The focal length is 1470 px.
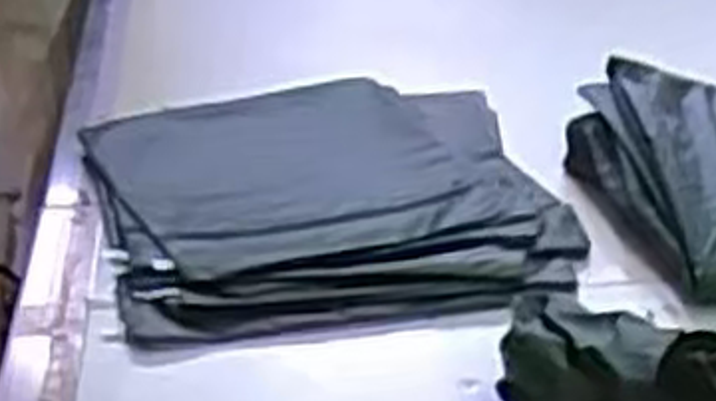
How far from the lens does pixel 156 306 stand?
0.957 m

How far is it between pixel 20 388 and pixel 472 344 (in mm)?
284

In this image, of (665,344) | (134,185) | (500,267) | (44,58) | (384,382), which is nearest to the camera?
(665,344)

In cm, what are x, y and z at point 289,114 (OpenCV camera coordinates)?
(-5.7, -7.2, 122.1)

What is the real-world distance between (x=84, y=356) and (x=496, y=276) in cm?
27.4

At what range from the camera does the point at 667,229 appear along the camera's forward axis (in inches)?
39.37

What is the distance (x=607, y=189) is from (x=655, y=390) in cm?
36.1

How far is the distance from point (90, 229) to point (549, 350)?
1.398 feet

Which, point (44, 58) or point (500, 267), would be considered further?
point (44, 58)

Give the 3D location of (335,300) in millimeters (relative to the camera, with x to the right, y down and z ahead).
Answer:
(-15, 66, 965)

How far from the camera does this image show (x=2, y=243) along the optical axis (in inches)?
77.85

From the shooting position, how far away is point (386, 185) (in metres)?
1.142

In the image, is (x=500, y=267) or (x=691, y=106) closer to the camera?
(x=500, y=267)

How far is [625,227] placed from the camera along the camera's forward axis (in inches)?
41.21

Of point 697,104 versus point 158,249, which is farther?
point 697,104

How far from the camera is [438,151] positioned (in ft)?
3.897

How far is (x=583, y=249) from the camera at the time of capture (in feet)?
3.400

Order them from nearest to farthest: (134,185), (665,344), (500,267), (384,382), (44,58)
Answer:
(665,344) < (384,382) < (500,267) < (134,185) < (44,58)

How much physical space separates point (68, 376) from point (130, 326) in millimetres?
54

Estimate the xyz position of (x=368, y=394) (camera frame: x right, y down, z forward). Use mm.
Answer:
(6, 116, 883)

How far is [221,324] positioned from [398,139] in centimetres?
31.7

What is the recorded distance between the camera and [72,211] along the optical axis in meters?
1.104

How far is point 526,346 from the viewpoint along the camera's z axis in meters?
0.816
